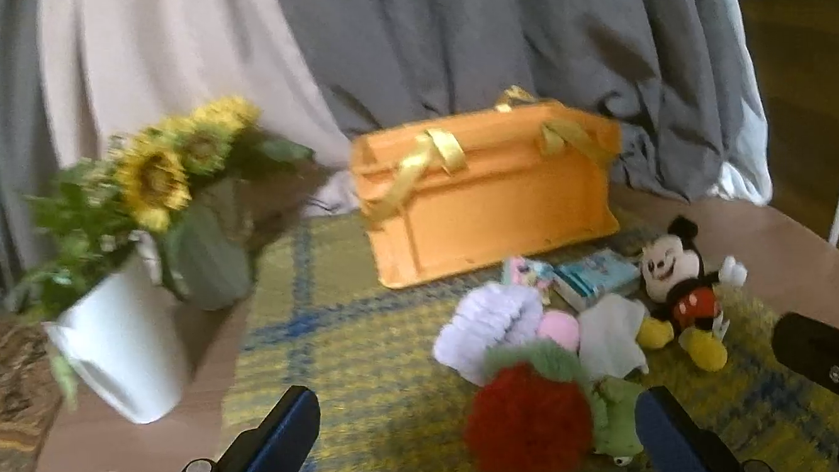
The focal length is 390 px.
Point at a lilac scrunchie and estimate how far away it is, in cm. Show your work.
Location: (488, 330)
Opposite edges: (440, 364), (538, 290)
Size in pixels = √((538 − 440)² + (364 − 290)²) = 123 px
Actual size ≈ 9.5 cm
Depth = focal length × actual size ÷ size in pixels = 390 × 9.5 ÷ 123 = 30.1 cm
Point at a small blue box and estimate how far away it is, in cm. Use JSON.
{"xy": [592, 276], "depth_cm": 34.8}
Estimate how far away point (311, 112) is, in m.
0.550
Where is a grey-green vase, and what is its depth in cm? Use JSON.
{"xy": [208, 254], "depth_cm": 40.4}
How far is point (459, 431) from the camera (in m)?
0.258
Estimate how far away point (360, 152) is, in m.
0.409
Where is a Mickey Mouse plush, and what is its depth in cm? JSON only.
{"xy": [683, 292], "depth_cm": 29.5}
